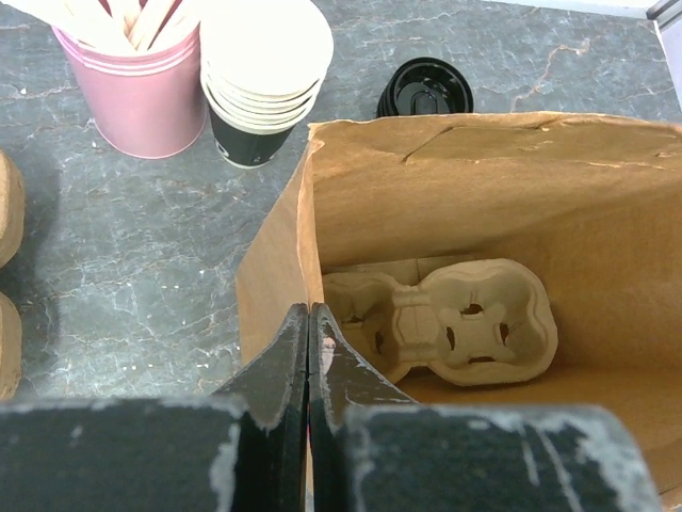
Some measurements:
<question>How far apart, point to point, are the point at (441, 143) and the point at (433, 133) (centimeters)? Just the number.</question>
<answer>1.2</answer>
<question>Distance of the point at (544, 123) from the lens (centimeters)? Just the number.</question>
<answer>18.2</answer>
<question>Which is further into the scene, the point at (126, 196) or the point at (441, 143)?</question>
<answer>point at (126, 196)</answer>
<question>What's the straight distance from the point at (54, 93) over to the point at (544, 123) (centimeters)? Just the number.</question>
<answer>42.8</answer>
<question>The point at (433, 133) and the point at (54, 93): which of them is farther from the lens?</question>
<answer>point at (54, 93)</answer>
